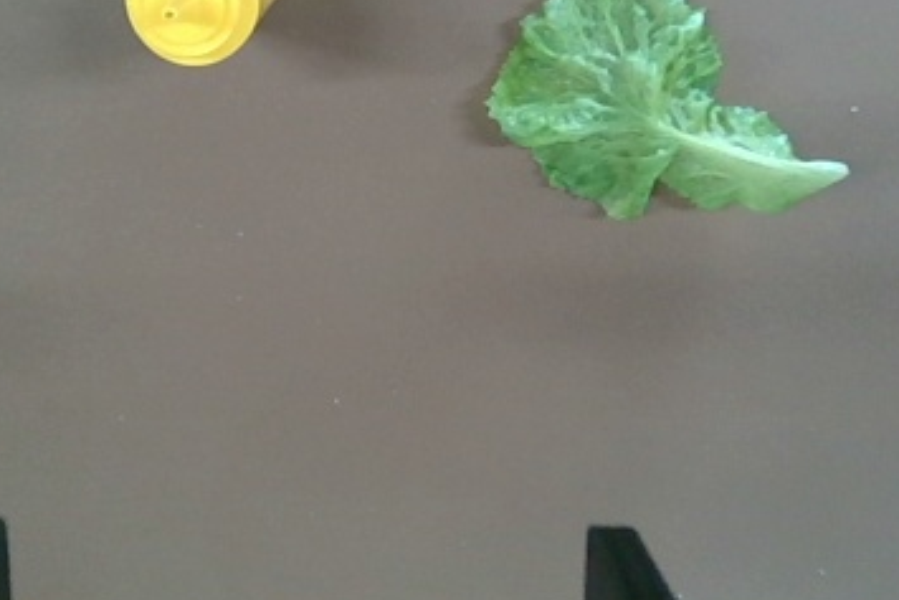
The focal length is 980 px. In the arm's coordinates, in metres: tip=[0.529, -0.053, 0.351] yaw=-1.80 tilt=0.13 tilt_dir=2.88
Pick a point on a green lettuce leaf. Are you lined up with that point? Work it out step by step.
Green lettuce leaf: at (609, 74)
Spot straight below the gripper: (345, 137)
Offset right in the picture ≈ 0.130 m
Offset up in the picture ≈ 0.033 m
Picture right, in the arm's axes = (cos(yaw), sin(yaw)) = (cos(-1.80), sin(-1.80)) = (-0.227, -0.974)
Picture up, in the arm's axes = (-sin(yaw), cos(yaw)) = (0.974, -0.227)
Move = offset right × picture right + offset up × picture up = 0.130 × (-0.227, -0.974) + 0.033 × (0.974, -0.227) = (0.003, -0.134) m
New position = tip + move = (0.529, -0.053) + (0.003, -0.134) = (0.532, -0.187) m
Length of the move = √(0.003² + (-0.134)²) = 0.134 m
Lined up (within 0.02 m)? 0.134 ≥ 0.02, so no
